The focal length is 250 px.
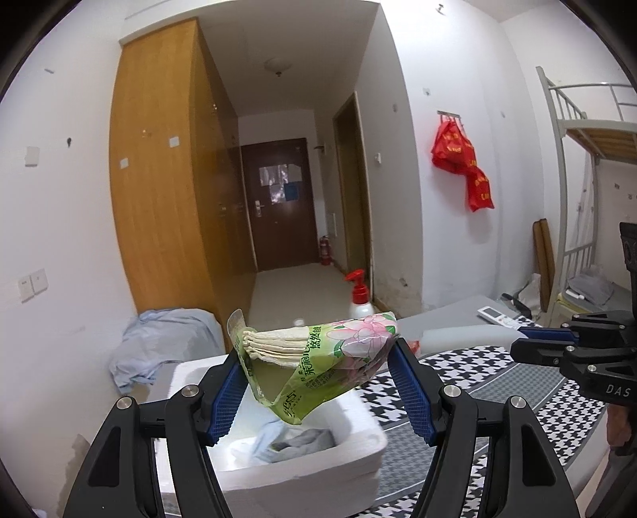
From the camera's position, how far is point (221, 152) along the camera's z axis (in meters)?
1.933

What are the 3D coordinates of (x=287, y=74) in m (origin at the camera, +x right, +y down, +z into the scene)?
(-0.369, -2.246, 2.013)

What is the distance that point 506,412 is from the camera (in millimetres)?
56

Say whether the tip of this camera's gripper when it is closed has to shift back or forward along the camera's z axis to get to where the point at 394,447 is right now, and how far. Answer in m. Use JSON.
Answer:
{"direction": "forward", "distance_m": 0.140}

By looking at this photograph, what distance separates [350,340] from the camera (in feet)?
0.320

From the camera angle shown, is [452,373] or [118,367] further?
[118,367]

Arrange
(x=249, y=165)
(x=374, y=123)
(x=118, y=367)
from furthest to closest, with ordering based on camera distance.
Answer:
(x=249, y=165) → (x=374, y=123) → (x=118, y=367)

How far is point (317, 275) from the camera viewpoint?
3.384 m

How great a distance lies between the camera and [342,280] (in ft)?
10.115

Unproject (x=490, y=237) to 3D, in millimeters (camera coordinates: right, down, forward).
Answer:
(1245, -292, 1472)

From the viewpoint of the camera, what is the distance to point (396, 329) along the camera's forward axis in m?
0.105

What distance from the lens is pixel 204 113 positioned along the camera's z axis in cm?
130.6

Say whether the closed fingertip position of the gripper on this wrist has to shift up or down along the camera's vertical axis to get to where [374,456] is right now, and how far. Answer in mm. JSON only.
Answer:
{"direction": "down", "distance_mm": 89}

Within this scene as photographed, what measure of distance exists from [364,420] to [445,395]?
115 mm

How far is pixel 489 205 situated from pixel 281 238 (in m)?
3.048

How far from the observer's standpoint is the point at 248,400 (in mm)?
269

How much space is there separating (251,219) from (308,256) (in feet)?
3.600

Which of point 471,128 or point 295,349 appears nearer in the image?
point 295,349

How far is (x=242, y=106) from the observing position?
8.950ft

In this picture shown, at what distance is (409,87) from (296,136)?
8.876 feet

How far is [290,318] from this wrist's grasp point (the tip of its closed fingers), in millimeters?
2191

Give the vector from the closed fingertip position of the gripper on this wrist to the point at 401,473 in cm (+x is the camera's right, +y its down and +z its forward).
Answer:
(10.4, 21.6, 9.5)

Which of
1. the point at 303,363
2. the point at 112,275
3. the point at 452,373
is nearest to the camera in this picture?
the point at 303,363

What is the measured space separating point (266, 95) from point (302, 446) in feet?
11.559

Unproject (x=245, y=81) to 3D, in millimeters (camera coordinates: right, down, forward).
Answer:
(-849, -2210, 2022)

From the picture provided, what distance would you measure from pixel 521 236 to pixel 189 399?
2331 mm

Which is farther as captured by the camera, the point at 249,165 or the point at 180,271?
the point at 249,165
